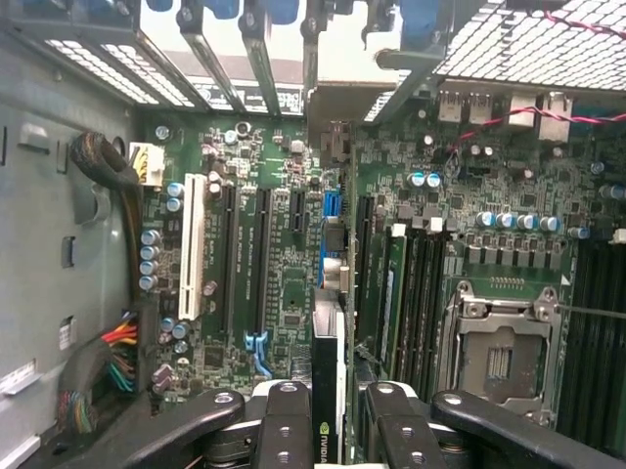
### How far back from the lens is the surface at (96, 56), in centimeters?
14.8 cm

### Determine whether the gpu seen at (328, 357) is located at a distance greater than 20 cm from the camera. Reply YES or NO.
NO

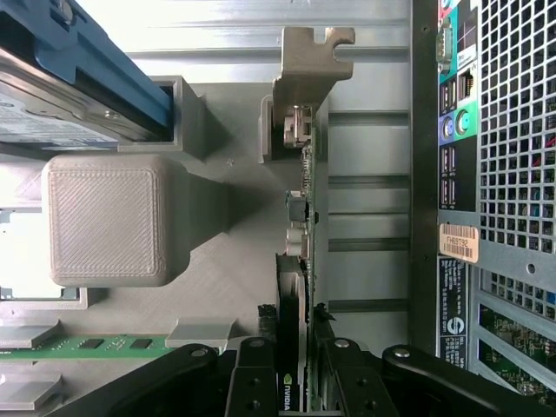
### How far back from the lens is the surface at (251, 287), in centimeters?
21.4 cm

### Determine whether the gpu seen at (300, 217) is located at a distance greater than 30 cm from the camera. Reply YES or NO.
NO

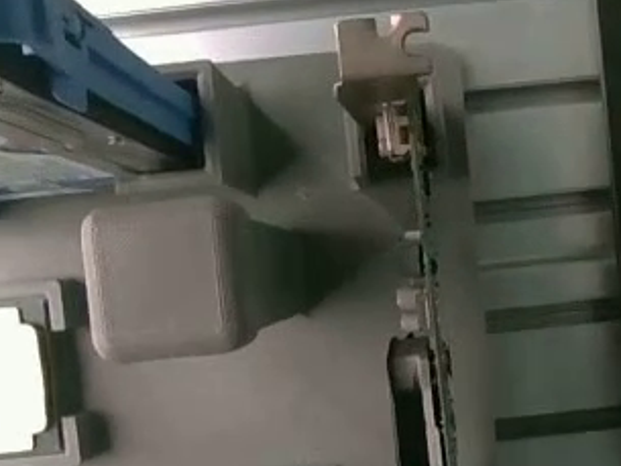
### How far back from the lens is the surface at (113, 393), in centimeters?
29.6 cm

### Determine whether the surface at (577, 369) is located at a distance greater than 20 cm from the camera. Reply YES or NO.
YES

